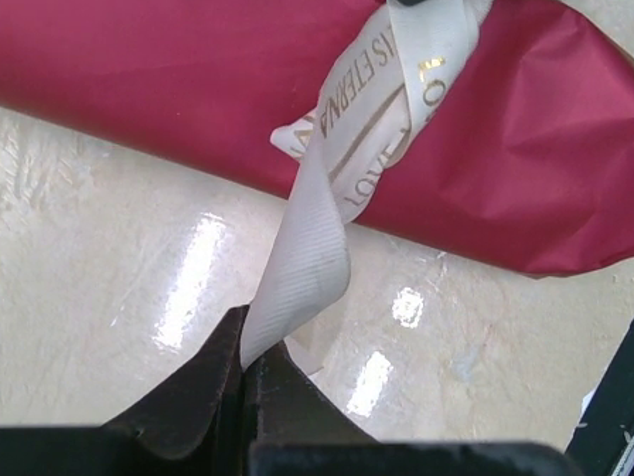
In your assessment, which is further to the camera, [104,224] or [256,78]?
[104,224]

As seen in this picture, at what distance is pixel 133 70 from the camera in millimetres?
205

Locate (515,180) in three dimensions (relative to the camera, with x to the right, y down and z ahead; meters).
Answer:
(0.082, -0.024, 0.234)

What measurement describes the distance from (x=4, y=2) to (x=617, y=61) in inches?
9.21

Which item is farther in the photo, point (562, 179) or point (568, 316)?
point (568, 316)

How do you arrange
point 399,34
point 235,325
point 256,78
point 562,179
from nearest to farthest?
point 235,325, point 399,34, point 256,78, point 562,179

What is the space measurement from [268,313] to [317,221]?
0.020 metres

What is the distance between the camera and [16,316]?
29.2 cm

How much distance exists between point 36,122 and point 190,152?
0.344ft

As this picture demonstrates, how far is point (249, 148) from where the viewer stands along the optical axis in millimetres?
226

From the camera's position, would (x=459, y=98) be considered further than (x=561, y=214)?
No

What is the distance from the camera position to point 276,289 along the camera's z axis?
0.107m

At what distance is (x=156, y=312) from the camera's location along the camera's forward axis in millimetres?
291

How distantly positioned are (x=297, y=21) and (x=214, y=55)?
0.033 m

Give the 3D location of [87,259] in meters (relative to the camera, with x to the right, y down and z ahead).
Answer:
(-0.123, 0.012, 0.287)

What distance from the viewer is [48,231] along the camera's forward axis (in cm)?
28.5

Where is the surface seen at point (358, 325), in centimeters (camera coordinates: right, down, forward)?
(2.1, 4.6, 29.2)

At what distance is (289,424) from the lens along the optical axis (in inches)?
2.99

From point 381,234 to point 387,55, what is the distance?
117mm

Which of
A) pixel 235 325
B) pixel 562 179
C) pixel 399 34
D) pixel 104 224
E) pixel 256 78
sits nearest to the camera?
pixel 235 325

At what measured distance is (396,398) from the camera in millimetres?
298

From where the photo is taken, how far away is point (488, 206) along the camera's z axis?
0.238 meters

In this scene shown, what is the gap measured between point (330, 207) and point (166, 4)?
4.97 inches
